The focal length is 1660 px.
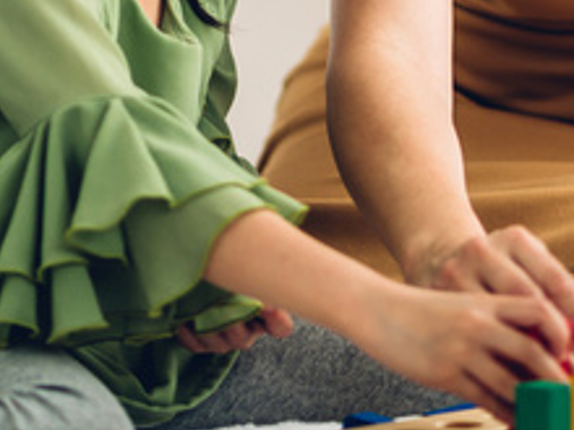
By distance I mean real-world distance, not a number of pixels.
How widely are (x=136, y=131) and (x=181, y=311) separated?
0.30ft

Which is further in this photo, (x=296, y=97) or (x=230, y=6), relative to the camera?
(x=296, y=97)

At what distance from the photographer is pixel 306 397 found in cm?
94

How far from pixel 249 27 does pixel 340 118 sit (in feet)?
4.16

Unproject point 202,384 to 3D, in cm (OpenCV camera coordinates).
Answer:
(-5, 9, 93)

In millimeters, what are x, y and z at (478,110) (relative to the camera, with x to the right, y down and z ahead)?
(143, -78, 1237)

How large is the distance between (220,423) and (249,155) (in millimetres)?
1307

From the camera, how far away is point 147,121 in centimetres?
75

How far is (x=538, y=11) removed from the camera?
1.16m

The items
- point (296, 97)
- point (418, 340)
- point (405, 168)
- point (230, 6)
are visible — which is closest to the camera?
point (418, 340)

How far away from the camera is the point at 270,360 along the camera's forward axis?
3.09ft

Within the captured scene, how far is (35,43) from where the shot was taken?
79cm

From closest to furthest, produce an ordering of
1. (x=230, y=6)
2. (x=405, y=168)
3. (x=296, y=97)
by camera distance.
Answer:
(x=405, y=168)
(x=230, y=6)
(x=296, y=97)

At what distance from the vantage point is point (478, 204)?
107 centimetres

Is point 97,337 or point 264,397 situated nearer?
point 97,337

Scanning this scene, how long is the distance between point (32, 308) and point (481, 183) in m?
0.44

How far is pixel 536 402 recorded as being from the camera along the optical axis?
661mm

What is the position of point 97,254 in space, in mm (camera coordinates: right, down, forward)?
(-82, 17, 743)

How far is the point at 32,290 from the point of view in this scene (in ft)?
2.51

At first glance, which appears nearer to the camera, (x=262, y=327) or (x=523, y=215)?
(x=262, y=327)

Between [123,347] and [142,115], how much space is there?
0.57ft

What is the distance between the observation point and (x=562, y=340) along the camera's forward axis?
26.1 inches

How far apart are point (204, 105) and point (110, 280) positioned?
0.26 m
